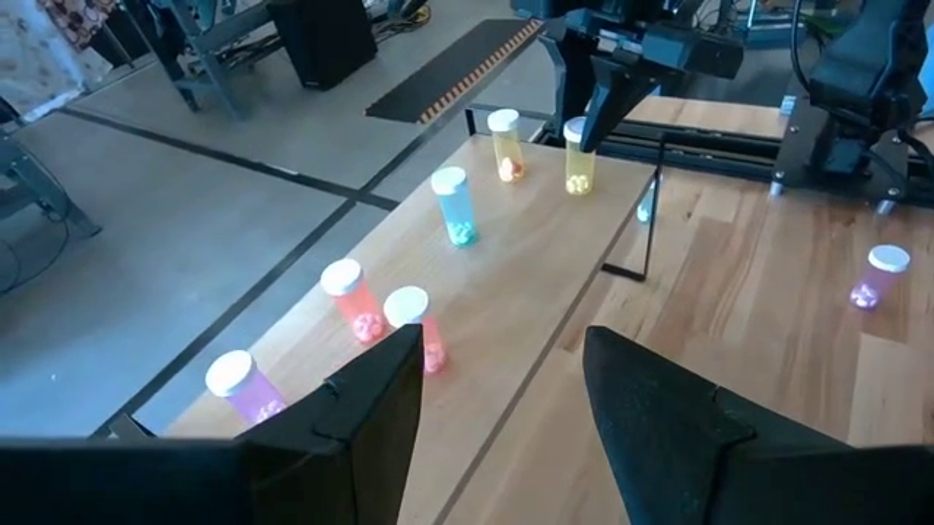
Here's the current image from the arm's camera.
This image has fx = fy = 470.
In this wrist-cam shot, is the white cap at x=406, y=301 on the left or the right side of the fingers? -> left
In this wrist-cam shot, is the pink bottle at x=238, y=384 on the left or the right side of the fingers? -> left
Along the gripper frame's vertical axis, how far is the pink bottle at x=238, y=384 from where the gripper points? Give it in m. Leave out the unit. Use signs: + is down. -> 0.092
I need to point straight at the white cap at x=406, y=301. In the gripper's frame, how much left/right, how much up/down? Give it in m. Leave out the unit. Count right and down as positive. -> (-0.047, 0.057)
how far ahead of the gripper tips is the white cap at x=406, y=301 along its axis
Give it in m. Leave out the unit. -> 0.153
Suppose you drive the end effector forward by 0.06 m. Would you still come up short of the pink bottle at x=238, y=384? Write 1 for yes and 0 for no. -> 1
